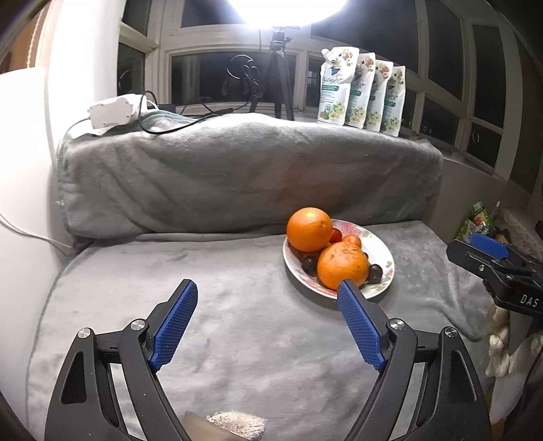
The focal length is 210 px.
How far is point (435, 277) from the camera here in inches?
11.15

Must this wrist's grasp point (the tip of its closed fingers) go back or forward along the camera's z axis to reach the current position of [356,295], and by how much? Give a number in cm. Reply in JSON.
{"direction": "back", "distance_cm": 3.7}

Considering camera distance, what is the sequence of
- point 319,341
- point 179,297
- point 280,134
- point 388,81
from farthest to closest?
point 388,81 → point 280,134 → point 319,341 → point 179,297

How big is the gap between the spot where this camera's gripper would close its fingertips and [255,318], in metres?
0.135

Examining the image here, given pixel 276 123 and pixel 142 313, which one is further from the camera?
pixel 276 123

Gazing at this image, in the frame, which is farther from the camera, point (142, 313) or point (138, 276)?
point (138, 276)

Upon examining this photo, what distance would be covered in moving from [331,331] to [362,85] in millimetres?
553

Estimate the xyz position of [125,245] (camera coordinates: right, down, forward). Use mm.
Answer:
(-266, 38, 323)

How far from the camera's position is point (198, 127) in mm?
270

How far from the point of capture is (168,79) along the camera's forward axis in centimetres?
75.0

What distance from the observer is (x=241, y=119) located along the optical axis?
28.3 centimetres

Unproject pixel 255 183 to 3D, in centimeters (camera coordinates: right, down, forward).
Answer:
(-1.8, -6.4, 31.1)

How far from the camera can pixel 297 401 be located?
0.493 feet

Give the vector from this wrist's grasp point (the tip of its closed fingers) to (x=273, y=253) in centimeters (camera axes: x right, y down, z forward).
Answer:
(0.9, 1.0, 20.6)

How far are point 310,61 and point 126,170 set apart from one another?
104.5 centimetres

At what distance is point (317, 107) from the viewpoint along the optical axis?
979 millimetres

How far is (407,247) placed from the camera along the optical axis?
0.357m

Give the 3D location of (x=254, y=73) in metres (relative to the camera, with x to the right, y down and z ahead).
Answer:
(-0.025, -0.287, 0.317)

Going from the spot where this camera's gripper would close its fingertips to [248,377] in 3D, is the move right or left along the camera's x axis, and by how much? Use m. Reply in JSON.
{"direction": "left", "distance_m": 0.020}

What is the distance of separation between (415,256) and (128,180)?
538mm

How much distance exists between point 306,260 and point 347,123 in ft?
1.341

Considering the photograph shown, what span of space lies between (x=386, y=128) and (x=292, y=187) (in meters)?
0.414

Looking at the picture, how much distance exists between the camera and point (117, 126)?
276mm

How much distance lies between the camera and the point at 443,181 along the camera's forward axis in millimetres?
406

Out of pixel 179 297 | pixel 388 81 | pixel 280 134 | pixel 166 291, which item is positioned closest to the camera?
pixel 179 297

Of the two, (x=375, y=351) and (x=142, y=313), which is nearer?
(x=375, y=351)

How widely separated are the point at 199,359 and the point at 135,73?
1.058 metres
